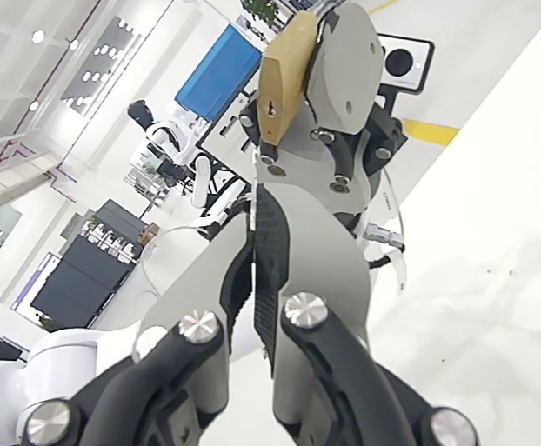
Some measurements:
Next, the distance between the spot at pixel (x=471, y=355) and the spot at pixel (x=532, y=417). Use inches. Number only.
2.8
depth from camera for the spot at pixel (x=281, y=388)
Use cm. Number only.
10.5
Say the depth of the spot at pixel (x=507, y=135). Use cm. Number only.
47.4
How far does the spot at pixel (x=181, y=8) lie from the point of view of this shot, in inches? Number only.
266.5
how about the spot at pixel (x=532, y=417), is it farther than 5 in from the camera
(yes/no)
Yes.
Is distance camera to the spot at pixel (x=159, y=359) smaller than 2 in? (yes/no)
No.
